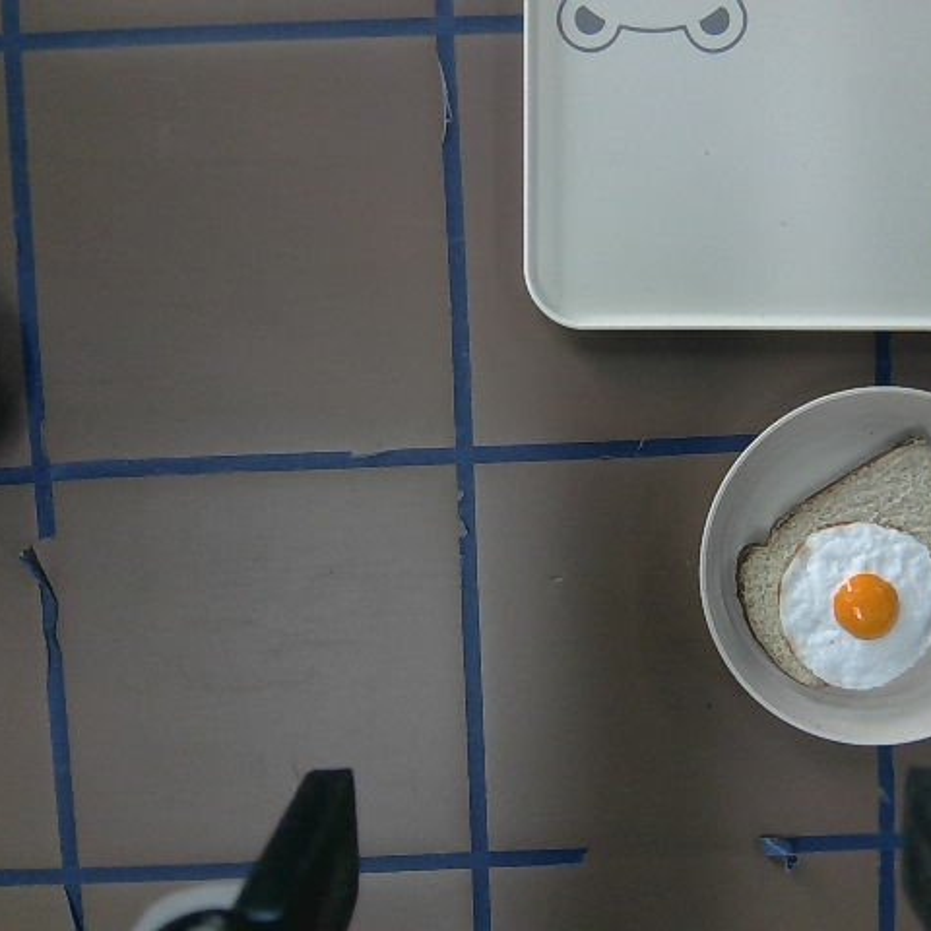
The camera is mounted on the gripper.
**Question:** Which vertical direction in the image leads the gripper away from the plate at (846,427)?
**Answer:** Down

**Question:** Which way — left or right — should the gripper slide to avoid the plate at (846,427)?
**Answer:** Left

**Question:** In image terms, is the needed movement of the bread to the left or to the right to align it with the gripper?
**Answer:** Left

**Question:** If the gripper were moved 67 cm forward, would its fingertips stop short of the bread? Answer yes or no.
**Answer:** No

